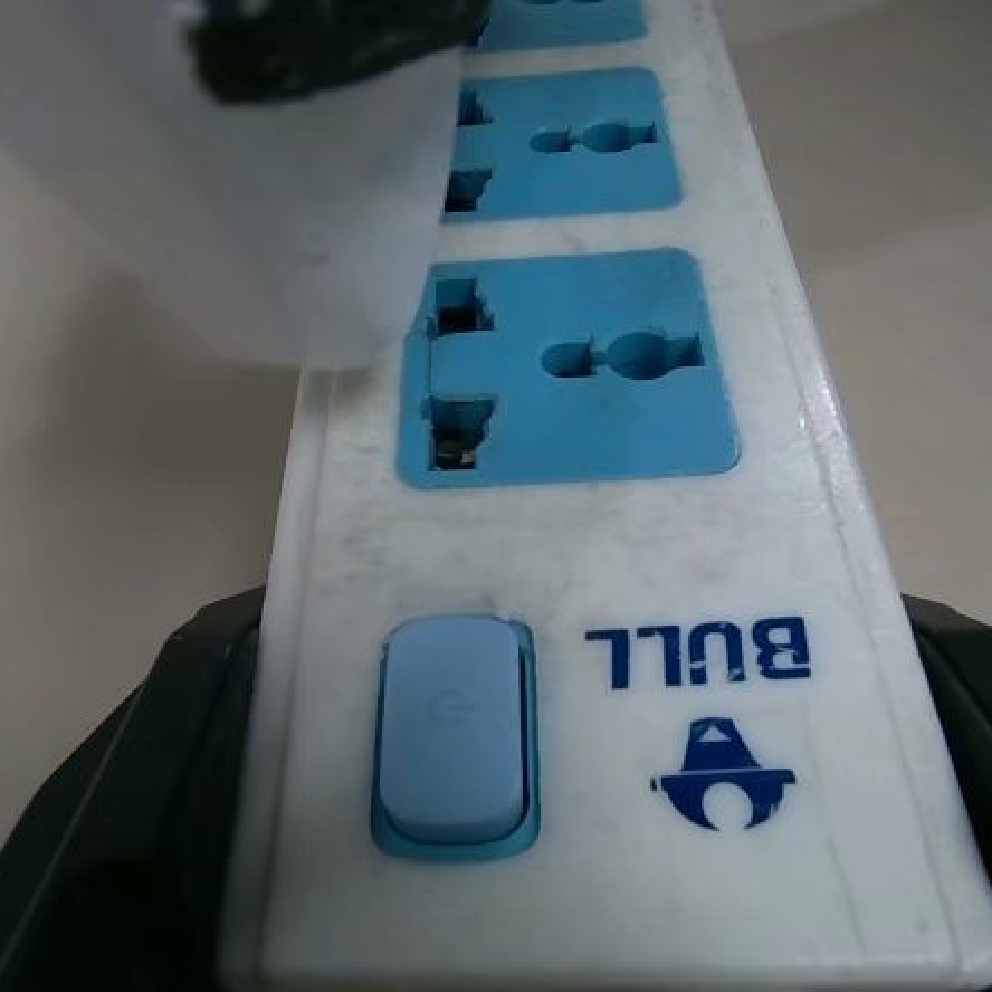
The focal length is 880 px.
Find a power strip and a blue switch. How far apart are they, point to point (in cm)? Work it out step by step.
Power strip: pixel (635, 602), depth ≈ 7.4 cm
Blue switch: pixel (456, 749), depth ≈ 6.7 cm
Gap across the image ≈ 1.8 cm
Depth gap = 7.4 − 6.7 = 0.7 cm
Total distance = √(gap across the image² + depth gap²) = √(1.8² + 0.7²) = 1.9 cm
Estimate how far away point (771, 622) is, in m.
0.07
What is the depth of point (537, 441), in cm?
8.4
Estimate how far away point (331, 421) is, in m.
0.09
